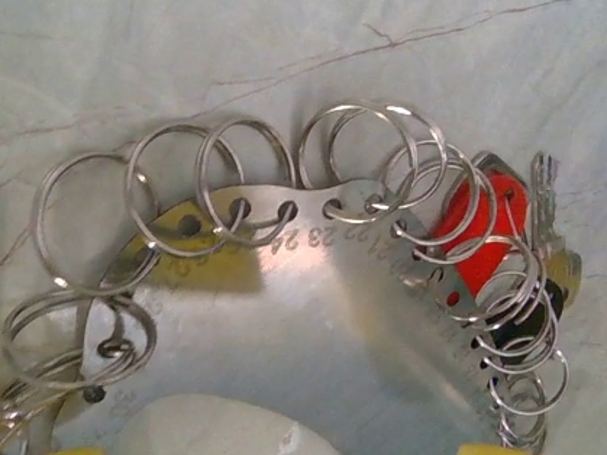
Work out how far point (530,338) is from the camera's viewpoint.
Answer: 16.7 centimeters.
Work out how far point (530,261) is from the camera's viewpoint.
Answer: 15.9 centimeters.
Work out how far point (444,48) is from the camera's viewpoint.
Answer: 12.0 centimeters.
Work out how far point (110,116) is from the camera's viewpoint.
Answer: 9.0 centimeters.
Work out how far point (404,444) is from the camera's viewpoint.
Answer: 15.9 centimeters.
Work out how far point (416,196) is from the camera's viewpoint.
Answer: 13.0 centimeters.
